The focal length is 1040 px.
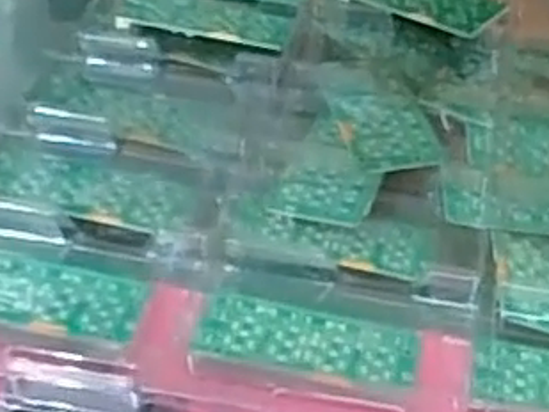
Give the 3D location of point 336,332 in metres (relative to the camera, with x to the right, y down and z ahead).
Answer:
(0.027, 0.055, 0.448)

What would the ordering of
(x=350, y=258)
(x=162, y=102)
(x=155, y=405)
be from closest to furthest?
(x=155, y=405), (x=350, y=258), (x=162, y=102)

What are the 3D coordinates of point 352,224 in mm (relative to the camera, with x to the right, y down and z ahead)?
(37, 9, 494)

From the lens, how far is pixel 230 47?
1.911ft

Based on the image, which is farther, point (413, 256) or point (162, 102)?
point (162, 102)

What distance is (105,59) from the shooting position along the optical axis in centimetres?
57.8

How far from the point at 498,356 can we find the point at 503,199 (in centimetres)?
9.3

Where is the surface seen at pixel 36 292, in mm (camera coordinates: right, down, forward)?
(-99, 36, 454)

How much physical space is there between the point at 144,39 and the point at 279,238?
16.7cm

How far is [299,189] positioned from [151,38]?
0.475 feet

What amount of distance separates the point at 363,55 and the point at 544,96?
4.15 inches

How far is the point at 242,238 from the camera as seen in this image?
481 mm

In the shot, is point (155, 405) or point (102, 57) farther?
point (102, 57)

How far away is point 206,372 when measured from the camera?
16.62 inches

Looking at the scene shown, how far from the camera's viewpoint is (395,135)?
0.538m

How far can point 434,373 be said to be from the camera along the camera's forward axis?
42.4cm

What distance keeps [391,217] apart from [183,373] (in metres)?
0.138

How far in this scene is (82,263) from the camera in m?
0.472

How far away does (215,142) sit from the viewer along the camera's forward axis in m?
0.536

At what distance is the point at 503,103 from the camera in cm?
54.8

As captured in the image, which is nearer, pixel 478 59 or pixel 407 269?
pixel 407 269

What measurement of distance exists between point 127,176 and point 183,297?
91 millimetres

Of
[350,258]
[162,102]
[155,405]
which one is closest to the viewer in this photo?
[155,405]
